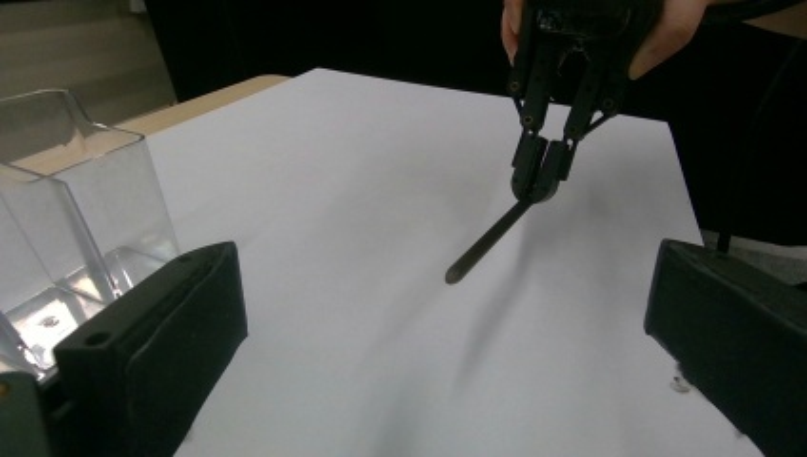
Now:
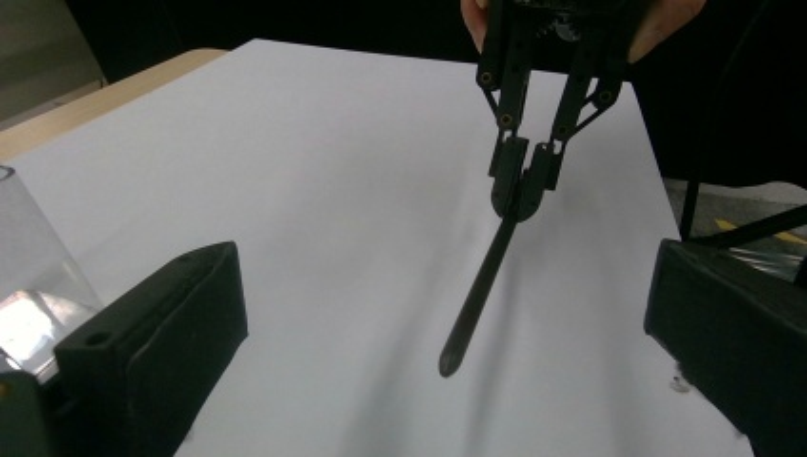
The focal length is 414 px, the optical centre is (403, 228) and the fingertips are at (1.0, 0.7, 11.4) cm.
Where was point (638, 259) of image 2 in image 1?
[645, 265]
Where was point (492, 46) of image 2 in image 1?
[520, 62]
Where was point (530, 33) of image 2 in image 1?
[552, 54]
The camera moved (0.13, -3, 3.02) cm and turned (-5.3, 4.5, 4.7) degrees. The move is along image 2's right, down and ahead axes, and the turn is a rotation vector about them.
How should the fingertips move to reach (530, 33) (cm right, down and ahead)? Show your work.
In image 1: (552, 54)
Lens distortion: small
Corrected for the turn = (552, 54) rotated by (5.3, -4.5, -4.7) degrees = (506, 1)
Disparity in y = 1 − 33 = -32 px
Pixels from centre = 1 − 228 = -227 px
Depth = (focal length × move down − pixels from centre × move ahead) ÷ disparity = (414 × (-3) − (-227) × 3.02) ÷ (-32) = (-1242 − (-685.54)) ÷ (-32) = -556.46 ÷ (-32) = 17.4 cm
Right of the camera = (x − centre x) × depth ÷ focal length = (530 − 403) × 17.4 ÷ 414 = 5.3 cm
Down from the camera = (y − centre y) × depth ÷ focal length = (33 − 228) × 17.4 ÷ 414 = -8.2 cm
From the fingertips = (right, down, depth) − fingertips = (5.3, -8.2, 17.4) − (1.0, 0.7, 11.4) = (4.3, -8.9, 6.0) cm
Between the fingers? no
